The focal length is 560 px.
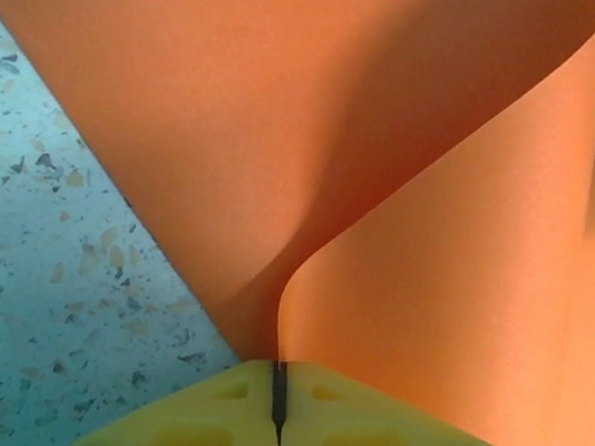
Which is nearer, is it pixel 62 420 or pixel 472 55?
pixel 62 420

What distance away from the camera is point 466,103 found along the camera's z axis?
0.349 ft

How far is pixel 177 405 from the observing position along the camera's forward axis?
0.244 feet

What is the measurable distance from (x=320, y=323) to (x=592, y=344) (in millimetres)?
65

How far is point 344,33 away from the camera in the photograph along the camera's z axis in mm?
99

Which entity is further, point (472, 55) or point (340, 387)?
point (472, 55)

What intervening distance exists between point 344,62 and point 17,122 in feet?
0.182

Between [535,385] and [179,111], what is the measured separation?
2.96 inches

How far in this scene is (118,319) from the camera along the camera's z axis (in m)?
0.089

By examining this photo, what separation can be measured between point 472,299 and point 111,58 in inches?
2.76

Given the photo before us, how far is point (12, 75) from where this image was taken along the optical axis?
0.271ft

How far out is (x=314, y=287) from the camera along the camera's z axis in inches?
3.73

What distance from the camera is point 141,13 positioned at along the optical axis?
3.45 inches

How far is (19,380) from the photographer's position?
84 mm

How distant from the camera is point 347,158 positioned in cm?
9.9

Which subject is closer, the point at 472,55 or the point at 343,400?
the point at 343,400

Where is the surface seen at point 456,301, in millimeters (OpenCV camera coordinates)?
(26, 13, 93)

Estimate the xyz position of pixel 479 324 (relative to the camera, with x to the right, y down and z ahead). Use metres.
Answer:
(0.030, 0.016, 0.093)

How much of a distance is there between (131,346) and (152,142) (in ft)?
0.108

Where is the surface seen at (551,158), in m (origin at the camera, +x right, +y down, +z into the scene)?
(0.040, -0.010, 0.090)

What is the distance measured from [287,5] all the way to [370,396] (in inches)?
2.56
